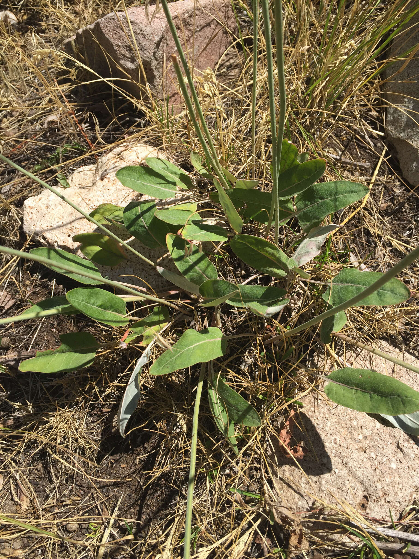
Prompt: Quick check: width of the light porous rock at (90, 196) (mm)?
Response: Approximately 165mm.

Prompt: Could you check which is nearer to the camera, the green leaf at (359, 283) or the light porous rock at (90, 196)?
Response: The green leaf.

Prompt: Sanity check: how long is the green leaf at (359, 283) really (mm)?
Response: Approximately 85mm.

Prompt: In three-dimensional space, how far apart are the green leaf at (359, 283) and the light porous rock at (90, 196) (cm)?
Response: Approximately 36.1cm.

